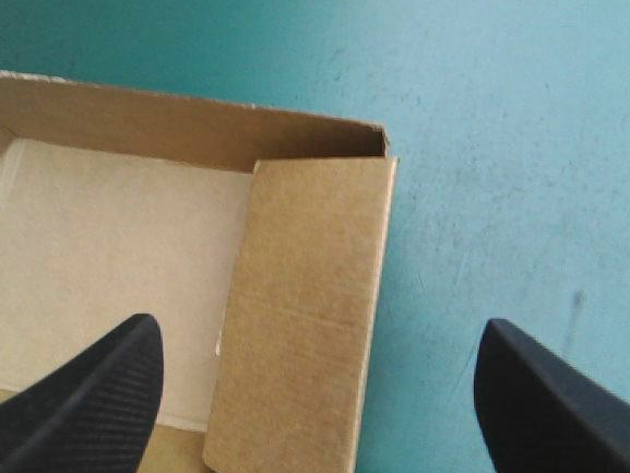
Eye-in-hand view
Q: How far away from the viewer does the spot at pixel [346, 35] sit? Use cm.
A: I'd say 38.5 cm.
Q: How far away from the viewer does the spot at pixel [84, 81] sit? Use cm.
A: I'd say 40.3 cm.
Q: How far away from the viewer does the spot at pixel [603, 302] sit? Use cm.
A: I'd say 33.8 cm.
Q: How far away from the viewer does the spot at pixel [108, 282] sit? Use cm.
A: I'd say 36.9 cm.
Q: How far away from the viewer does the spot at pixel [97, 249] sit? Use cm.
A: I'd say 37.3 cm.
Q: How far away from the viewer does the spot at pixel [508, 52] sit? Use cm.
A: I'd say 36.9 cm.
